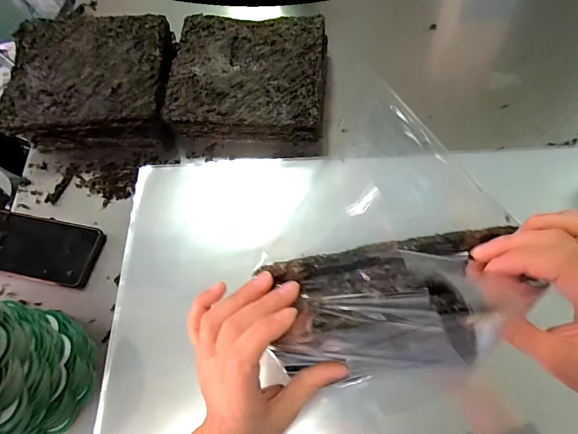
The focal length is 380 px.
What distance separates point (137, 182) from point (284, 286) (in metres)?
0.35

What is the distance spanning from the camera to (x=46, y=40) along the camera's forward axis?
21.85 inches

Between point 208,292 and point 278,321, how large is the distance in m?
0.07

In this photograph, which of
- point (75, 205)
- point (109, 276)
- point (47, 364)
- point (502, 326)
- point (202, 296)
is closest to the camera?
point (502, 326)

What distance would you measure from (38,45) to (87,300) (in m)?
0.36

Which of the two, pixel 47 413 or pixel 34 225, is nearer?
pixel 47 413

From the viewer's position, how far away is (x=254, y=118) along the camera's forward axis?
49.7cm

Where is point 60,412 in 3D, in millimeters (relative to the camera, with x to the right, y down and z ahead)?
(-234, 202, 411)

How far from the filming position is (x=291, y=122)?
496 millimetres

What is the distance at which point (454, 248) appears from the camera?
10.52 inches

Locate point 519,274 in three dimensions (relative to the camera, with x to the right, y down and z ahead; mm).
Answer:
(138, 34, 216)

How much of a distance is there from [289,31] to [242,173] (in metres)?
0.21

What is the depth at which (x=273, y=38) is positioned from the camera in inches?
21.27

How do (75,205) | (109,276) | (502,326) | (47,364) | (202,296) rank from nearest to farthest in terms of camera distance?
(502,326)
(202,296)
(47,364)
(109,276)
(75,205)

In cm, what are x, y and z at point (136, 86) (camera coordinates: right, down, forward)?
(-19.8, -17.1, 52.3)

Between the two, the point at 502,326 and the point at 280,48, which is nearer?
the point at 502,326

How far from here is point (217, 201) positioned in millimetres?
517

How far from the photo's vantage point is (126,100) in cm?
51.2

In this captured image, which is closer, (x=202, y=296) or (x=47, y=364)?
(x=202, y=296)

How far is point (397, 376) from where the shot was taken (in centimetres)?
58.7

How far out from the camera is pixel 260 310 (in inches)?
9.67

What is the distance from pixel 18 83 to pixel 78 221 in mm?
198

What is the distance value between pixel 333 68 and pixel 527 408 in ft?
1.80
